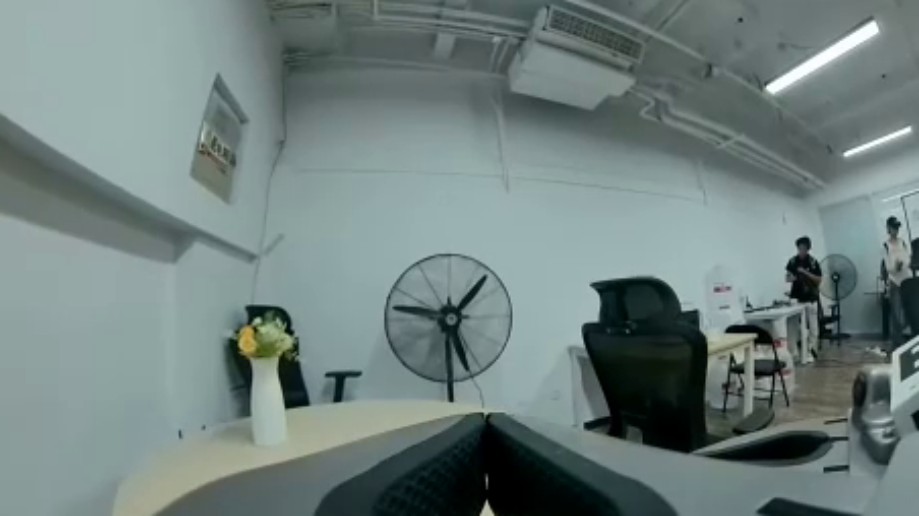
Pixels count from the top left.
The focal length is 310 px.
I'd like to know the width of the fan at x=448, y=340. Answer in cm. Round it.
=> 81
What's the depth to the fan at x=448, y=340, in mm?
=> 1917
